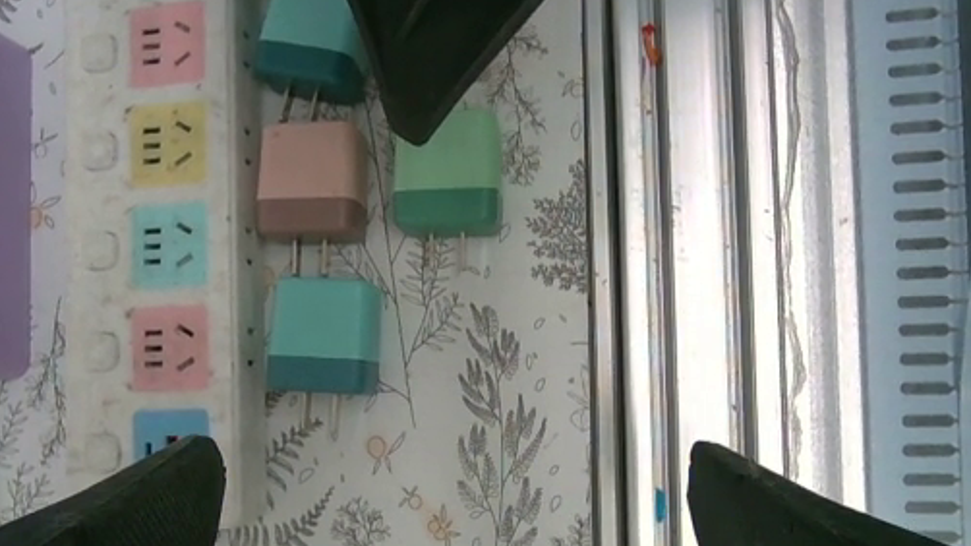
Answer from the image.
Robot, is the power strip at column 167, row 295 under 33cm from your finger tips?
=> yes
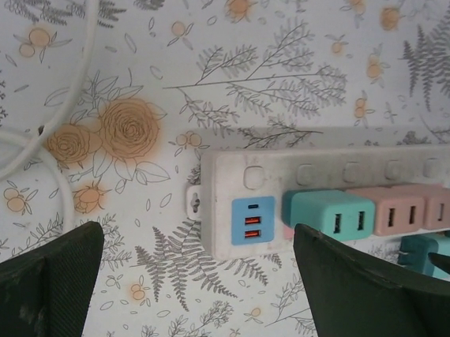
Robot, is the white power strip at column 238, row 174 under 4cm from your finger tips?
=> no
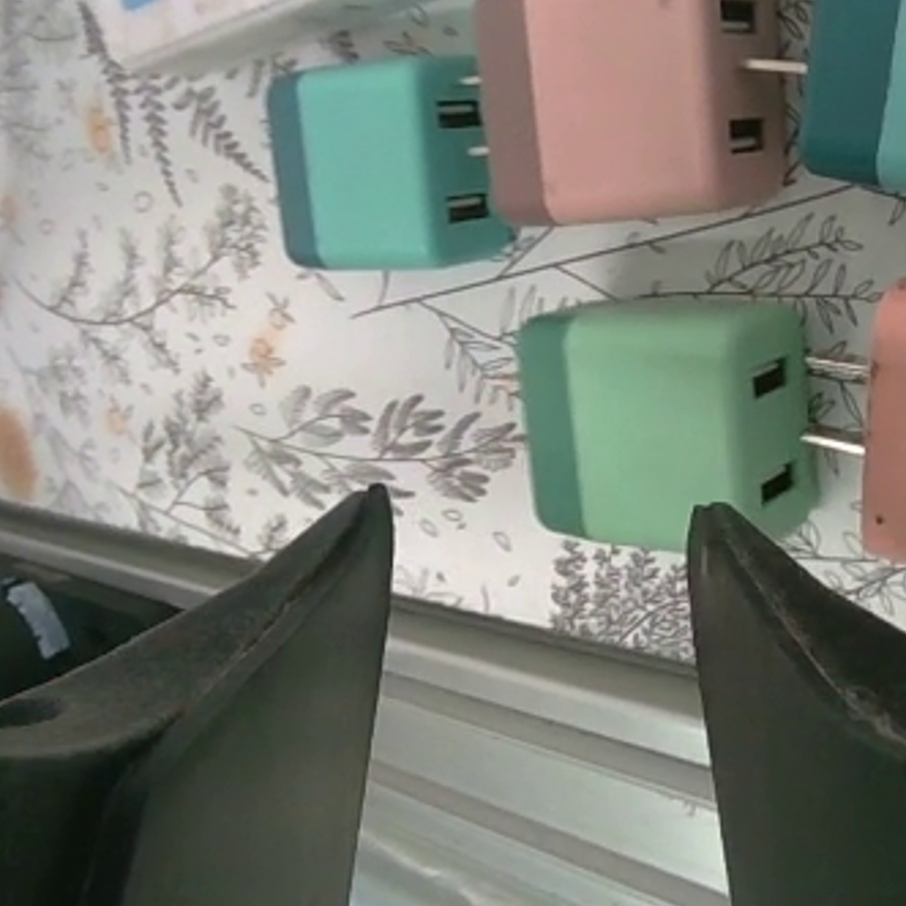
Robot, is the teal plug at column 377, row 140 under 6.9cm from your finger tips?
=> no
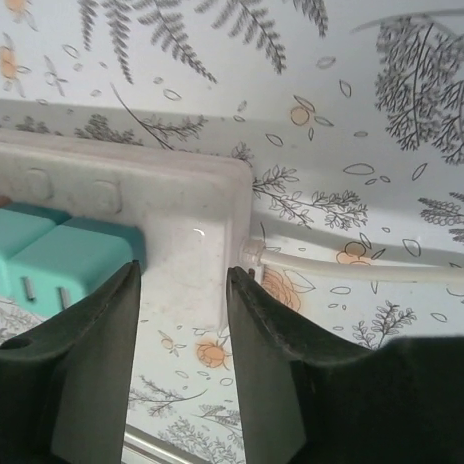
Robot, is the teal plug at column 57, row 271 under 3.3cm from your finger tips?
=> no
